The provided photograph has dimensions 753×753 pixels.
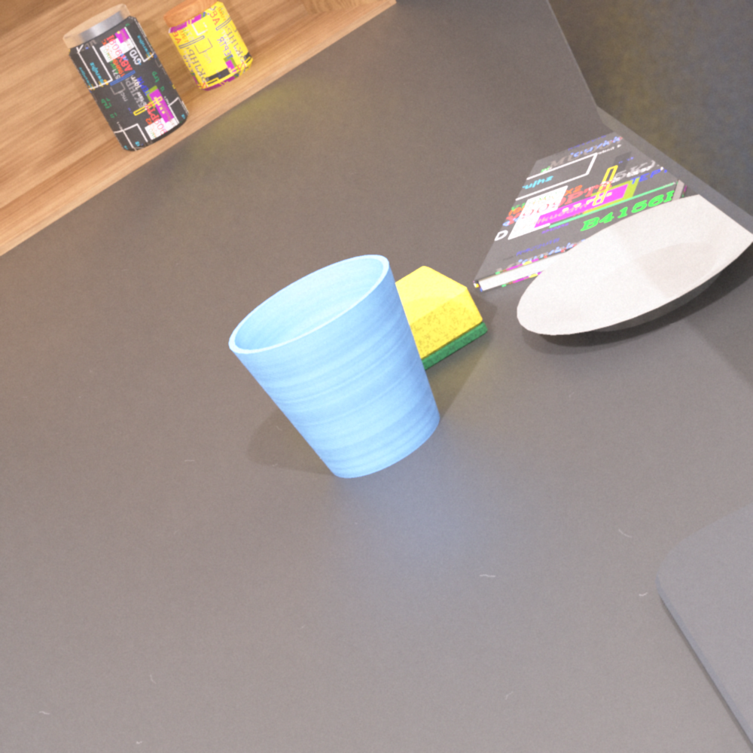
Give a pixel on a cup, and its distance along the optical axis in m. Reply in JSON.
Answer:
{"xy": [342, 365], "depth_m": 0.830}

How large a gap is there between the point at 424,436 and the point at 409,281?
0.516 feet

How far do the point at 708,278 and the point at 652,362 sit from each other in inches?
2.05

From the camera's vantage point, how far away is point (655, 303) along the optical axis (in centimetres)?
86.8

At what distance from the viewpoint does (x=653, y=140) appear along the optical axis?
65.3 centimetres

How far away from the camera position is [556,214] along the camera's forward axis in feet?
3.424

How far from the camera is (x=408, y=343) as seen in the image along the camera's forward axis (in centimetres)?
85.6

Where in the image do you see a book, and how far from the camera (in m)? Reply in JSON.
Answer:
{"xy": [573, 205], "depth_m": 1.043}

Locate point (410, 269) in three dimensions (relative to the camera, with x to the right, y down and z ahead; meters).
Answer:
(0.022, -0.071, 1.119)

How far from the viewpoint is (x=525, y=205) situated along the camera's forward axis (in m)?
1.088

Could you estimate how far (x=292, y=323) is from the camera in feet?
2.958

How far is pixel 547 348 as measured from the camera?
896 millimetres

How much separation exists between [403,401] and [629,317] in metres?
0.120

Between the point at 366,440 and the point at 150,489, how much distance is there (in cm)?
19.4

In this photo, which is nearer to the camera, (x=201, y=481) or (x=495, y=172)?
(x=201, y=481)

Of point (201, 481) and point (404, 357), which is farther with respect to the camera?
point (201, 481)

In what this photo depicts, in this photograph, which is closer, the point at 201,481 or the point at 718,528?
the point at 718,528

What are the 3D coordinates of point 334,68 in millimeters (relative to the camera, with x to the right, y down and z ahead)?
(-45, -333, 1839)

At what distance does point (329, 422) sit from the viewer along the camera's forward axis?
84.7 centimetres
